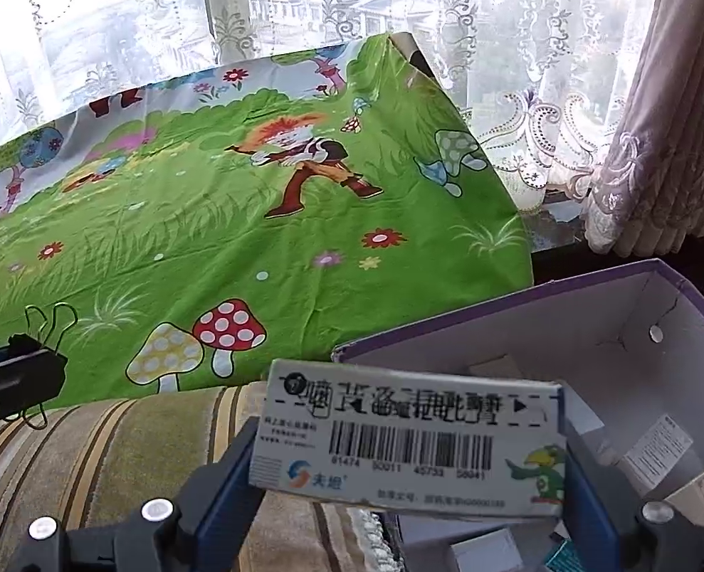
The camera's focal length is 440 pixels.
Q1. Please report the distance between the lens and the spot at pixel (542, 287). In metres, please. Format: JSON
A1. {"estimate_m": 0.312}

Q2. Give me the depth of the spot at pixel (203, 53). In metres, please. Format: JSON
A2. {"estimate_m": 0.723}

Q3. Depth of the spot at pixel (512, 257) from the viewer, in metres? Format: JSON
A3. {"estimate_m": 0.346}

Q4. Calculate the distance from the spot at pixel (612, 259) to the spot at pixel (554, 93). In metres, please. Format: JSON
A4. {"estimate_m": 0.530}

